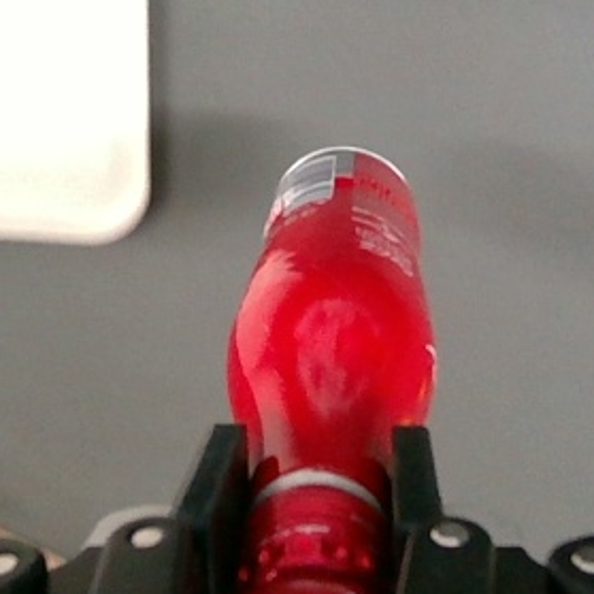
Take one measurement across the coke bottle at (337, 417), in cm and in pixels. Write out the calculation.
Actual size: about 4.2 cm
Edges: (233, 417), (426, 417)
Size in the image = 426 - 233 = 193 px
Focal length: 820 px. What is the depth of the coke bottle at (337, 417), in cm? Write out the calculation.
Depth = focal length * actual size / size in the image = 820 * 4.2 / 193 = 17.8 cm
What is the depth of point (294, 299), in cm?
18.4
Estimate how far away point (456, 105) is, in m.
0.43
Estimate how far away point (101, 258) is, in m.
0.45
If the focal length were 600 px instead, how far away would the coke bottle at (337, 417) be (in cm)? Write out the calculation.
Depth = focal length * actual size / size in the image = 600 * 4.2 / 193 = 13.1 cm
